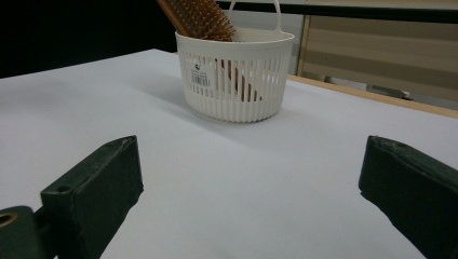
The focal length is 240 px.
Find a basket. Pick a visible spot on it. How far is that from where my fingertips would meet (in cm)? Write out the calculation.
Where the fingertips would meet: at (247, 142), depth ≈ 11.2 cm
Basket: at (234, 71), depth ≈ 26.5 cm
Ahead = object depth − fingertip depth = 26.5 − 11.2 = 15.3 cm
Right of the fingertips ≈ -0.2 cm
Down from the fingertips ≈ -7.1 cm
Total distance = √(ahead² + right² + down²) = √(15.3² + (-0.2)² + (-7.1)²) = 16.9 cm
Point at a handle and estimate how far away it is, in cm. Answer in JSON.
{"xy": [279, 15], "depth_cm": 30.3}
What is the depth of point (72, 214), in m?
0.056
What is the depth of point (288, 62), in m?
0.295
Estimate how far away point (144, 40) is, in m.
1.410
